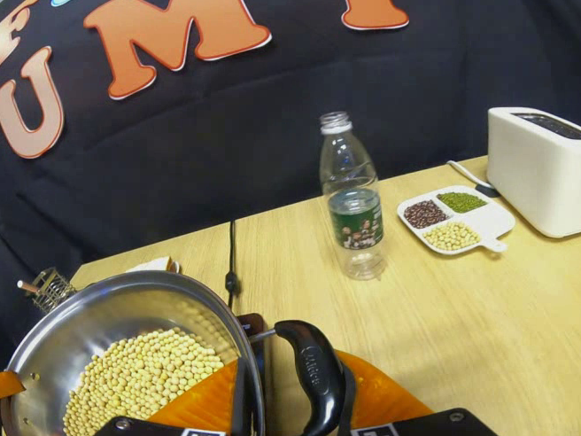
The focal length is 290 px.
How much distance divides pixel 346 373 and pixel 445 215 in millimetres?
375

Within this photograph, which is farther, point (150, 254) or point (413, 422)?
point (150, 254)

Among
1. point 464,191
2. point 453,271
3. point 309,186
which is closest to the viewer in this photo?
point 453,271

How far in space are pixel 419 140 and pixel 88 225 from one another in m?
0.940

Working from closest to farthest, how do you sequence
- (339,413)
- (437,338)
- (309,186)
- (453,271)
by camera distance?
(339,413) → (437,338) → (453,271) → (309,186)

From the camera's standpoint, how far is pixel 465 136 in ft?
2.118

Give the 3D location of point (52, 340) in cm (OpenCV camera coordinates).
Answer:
(-22.1, 12.6, 16.8)

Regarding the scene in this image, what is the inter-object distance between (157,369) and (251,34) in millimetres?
632

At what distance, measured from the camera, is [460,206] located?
40.4 centimetres

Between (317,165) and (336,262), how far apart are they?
32.6cm

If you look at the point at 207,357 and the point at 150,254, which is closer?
the point at 207,357

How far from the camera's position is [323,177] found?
304 mm

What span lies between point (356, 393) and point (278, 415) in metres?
0.188

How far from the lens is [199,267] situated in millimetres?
487

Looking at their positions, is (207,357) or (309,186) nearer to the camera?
(207,357)

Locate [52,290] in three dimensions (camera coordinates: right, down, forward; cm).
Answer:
(-50.5, 16.6, 42.4)

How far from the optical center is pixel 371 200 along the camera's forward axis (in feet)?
0.981

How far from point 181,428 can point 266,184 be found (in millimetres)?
627

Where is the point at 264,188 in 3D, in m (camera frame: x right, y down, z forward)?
(-0.062, -0.081, 0.670)

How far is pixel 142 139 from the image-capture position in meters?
0.557

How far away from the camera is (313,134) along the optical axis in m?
0.610

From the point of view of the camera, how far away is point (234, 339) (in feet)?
0.436

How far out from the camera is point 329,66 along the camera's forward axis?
0.527 meters
